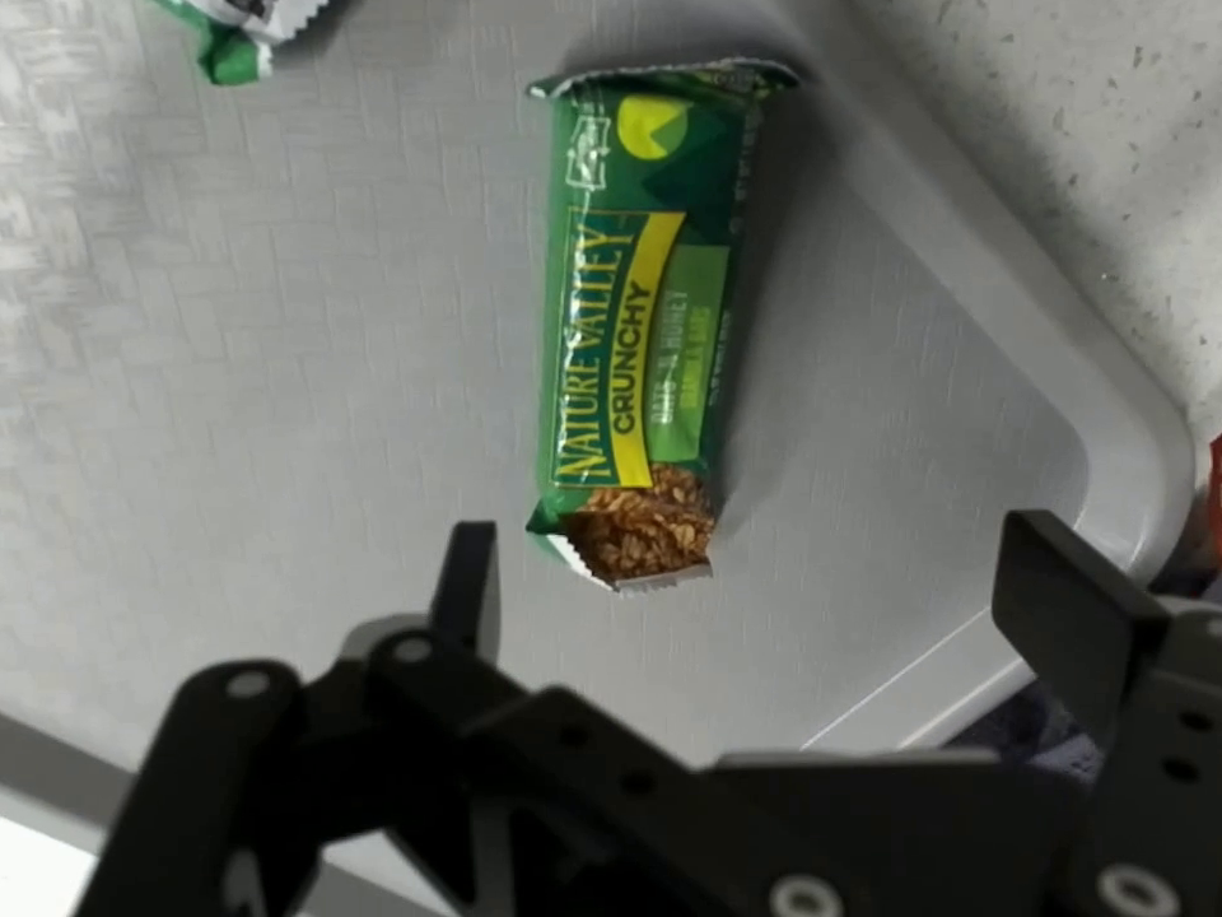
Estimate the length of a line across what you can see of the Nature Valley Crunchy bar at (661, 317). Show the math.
Real size ≈ 12.8 cm
Edge pixels: (660, 585), (663, 68)
Size in pixels = √((663 − 660)² + (585 − 68)²) = 517 px
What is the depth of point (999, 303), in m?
0.227
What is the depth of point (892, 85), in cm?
19.9
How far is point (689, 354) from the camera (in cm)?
21.1
